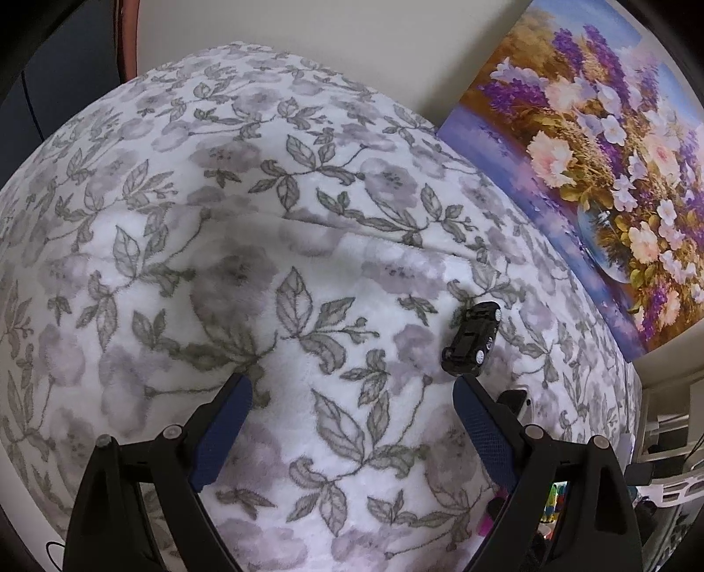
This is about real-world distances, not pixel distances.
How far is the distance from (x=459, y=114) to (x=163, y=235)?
387 mm

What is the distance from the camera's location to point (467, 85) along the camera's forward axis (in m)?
0.288

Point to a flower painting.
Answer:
(594,154)

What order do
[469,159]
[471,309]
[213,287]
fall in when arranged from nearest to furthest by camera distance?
[213,287]
[471,309]
[469,159]

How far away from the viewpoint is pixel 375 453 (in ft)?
0.547

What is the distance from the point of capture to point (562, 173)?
0.255 metres

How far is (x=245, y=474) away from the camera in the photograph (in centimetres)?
13.8

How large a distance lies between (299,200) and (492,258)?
0.208 meters

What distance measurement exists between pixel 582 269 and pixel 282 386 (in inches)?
18.06

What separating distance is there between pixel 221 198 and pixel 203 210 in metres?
0.020

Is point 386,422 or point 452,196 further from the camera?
point 452,196

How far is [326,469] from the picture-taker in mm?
154

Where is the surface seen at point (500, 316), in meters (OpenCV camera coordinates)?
(0.126, 0.012, 0.202)

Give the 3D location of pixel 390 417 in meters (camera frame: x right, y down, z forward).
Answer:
(0.029, 0.082, 0.179)

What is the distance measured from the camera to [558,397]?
0.231 metres

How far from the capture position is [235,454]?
141mm

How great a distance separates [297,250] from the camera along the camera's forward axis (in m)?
0.202

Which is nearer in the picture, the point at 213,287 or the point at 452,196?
the point at 213,287

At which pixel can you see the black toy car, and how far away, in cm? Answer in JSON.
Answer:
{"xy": [473, 338], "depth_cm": 19.5}
